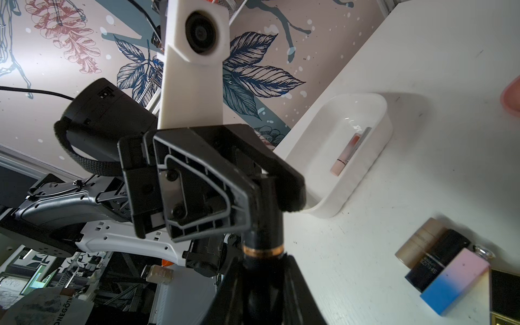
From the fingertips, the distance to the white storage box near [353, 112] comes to 40.5cm.
